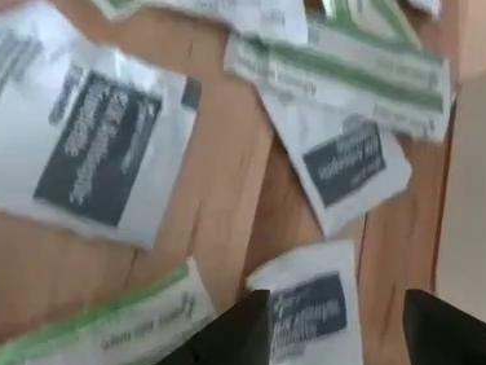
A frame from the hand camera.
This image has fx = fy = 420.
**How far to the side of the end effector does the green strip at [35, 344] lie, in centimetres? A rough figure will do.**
left 7 centimetres

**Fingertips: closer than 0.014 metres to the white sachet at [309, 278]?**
no

